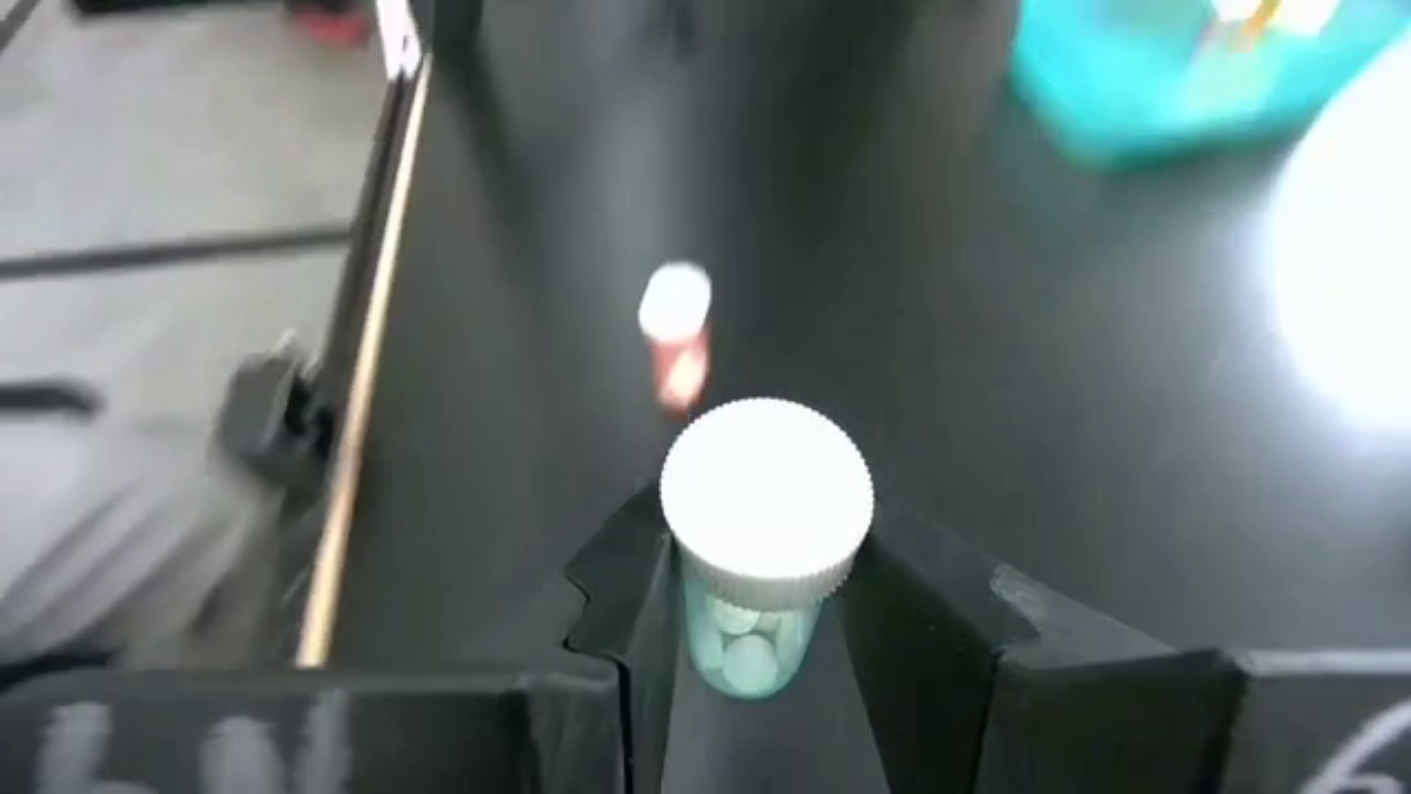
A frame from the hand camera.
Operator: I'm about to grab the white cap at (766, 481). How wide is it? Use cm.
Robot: roughly 2.6 centimeters
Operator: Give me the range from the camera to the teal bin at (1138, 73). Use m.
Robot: roughly 0.371 meters
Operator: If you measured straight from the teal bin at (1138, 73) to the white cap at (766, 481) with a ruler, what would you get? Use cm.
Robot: roughly 39.7 centimeters
